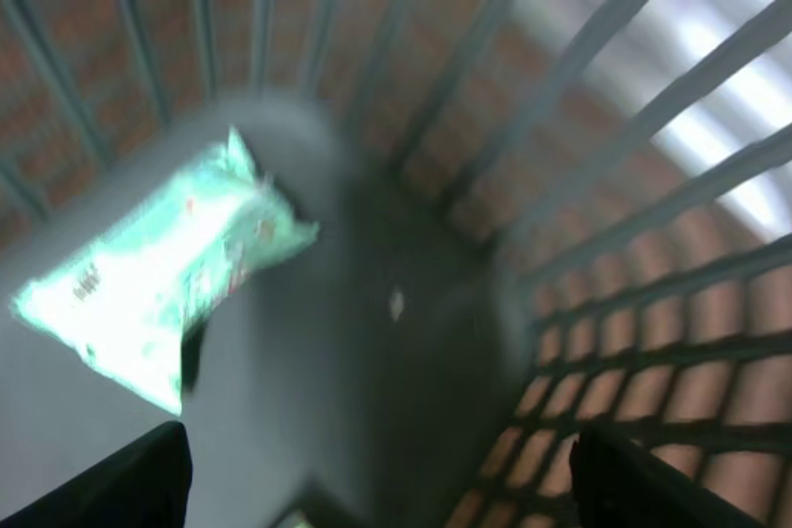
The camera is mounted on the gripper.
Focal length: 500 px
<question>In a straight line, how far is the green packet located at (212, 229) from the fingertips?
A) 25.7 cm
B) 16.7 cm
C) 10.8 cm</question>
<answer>B) 16.7 cm</answer>
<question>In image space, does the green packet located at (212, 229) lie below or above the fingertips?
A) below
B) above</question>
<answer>B) above</answer>
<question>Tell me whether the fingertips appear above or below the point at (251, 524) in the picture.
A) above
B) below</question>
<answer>A) above</answer>
